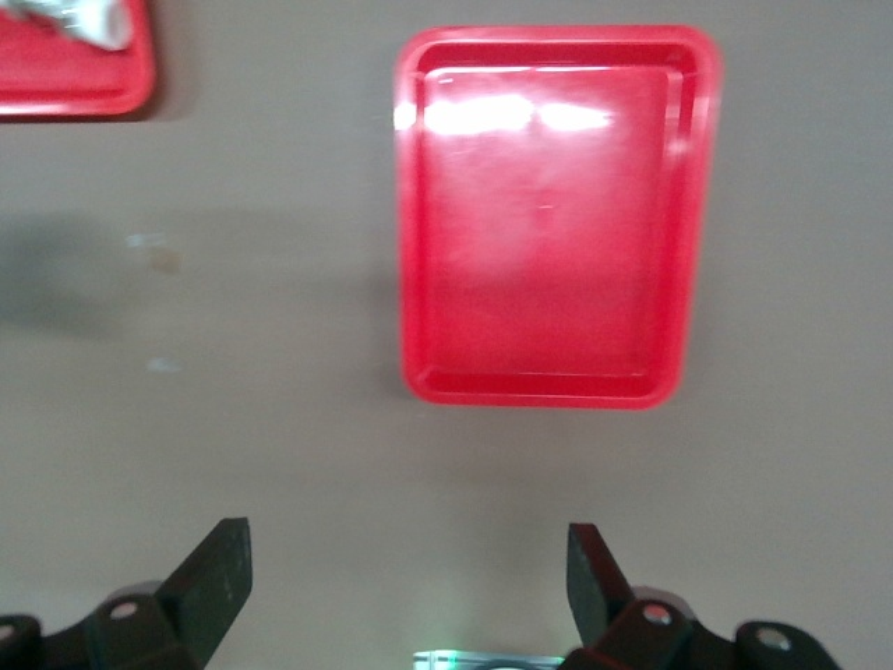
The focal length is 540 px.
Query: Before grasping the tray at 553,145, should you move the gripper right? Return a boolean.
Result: True
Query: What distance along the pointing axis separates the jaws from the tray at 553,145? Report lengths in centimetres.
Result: 34.2 centimeters
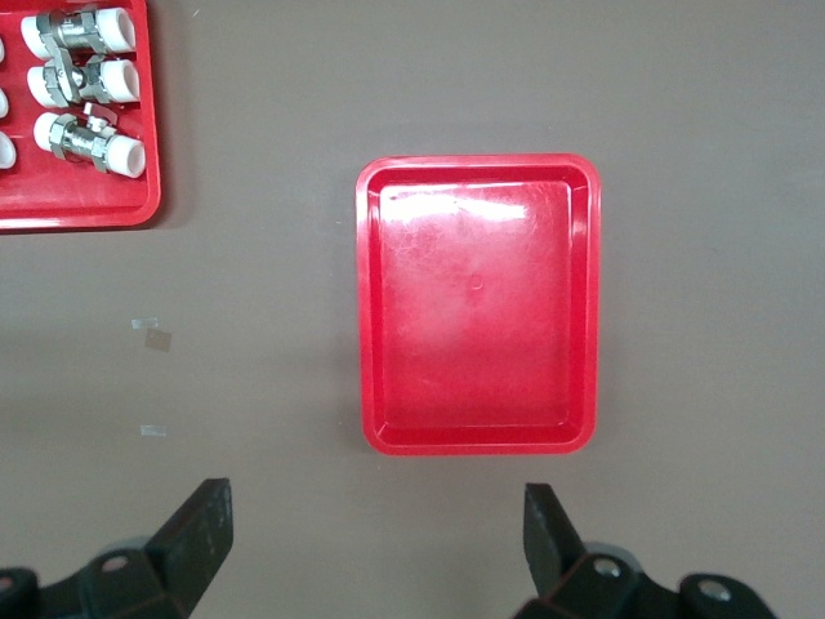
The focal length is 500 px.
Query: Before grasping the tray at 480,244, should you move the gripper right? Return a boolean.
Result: True
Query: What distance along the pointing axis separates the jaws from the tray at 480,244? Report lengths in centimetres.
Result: 41.6 centimeters
